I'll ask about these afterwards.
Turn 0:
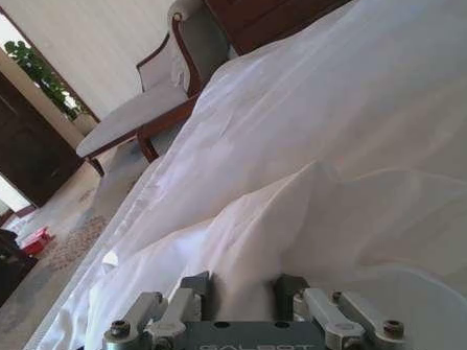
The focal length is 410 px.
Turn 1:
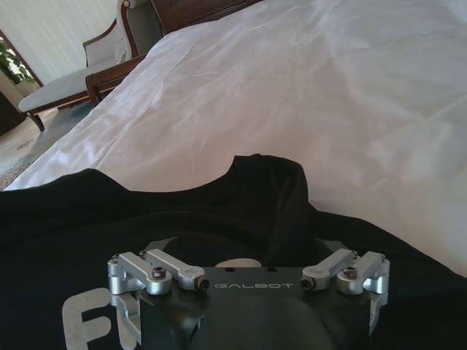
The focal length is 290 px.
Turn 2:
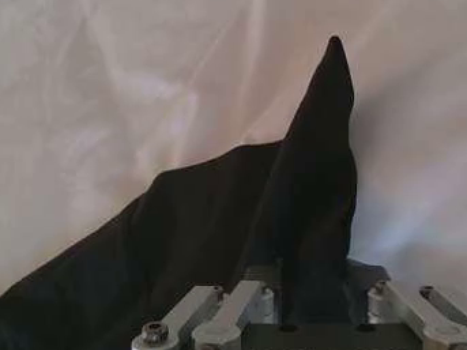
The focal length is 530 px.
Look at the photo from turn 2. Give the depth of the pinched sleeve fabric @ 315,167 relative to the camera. ~0.25 m
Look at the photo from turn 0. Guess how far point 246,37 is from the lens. ~3.02 m
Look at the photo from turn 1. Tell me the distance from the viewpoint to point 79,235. ~0.27 m
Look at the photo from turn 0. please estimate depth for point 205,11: ~3.14 m
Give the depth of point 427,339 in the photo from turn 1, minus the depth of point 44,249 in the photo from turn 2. -0.26 m
